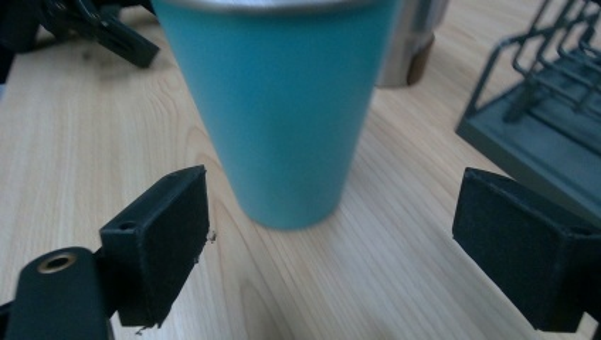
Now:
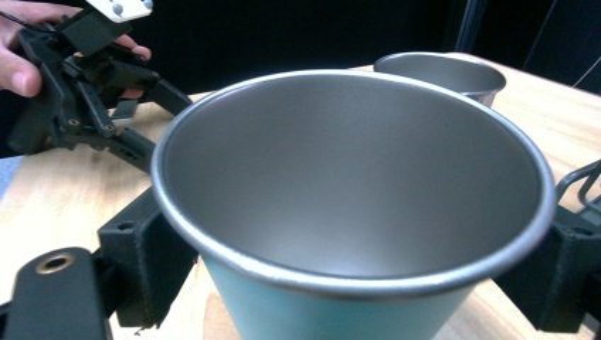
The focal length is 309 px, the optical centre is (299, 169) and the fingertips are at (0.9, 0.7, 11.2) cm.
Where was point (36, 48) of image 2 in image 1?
out of view
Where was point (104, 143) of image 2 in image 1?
[92, 32]
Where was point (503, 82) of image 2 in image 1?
out of view
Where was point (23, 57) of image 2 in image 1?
out of view
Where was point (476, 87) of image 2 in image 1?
out of view
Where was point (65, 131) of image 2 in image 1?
[54, 15]
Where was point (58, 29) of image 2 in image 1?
out of view
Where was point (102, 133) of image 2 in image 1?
[90, 21]
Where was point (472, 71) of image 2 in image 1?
out of view
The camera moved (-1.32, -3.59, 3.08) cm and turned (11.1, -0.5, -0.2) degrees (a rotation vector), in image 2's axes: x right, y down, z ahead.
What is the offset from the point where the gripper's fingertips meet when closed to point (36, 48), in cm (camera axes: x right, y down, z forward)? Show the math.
In image 1: out of view, so can't triangulate
Depth ≈ 20.5 cm
Right of the camera ≈ -17.7 cm
Down from the camera ≈ -8.1 cm
From the fingertips = (right, down, depth) - fingertips = (-17.7, -8.1, 20.5) - (0.9, 0.7, 11.2) = (-18.6, -8.8, 9.3) cm
Would the fingertips close on that exact spot? no
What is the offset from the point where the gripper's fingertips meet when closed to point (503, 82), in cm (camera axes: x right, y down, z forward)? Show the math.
In image 1: out of view, so can't triangulate
Depth ≈ 18.2 cm
Right of the camera = (x - centre x) × depth / focal length = (503 - 299) × 18.2 / 309 = 12.0 cm
Down from the camera = (y - centre y) × depth / focal length = (82 - 169) × 18.2 / 309 = -5.1 cm
From the fingertips = (right, down, depth) - fingertips = (12.0, -5.1, 18.2) - (0.9, 0.7, 11.2) = (11.1, -5.8, 7.0) cm
Would the fingertips close on that exact spot? no
